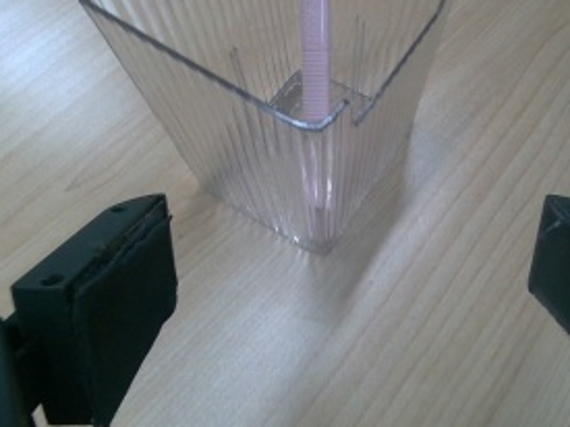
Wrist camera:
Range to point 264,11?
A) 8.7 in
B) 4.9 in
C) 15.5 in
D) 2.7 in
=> A)
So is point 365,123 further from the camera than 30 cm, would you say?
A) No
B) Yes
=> A)
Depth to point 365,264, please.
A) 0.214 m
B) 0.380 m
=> A)
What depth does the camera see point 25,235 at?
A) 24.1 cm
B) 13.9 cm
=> A)
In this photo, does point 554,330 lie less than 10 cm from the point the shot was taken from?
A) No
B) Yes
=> A)
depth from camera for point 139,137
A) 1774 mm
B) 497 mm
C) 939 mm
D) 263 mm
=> D)
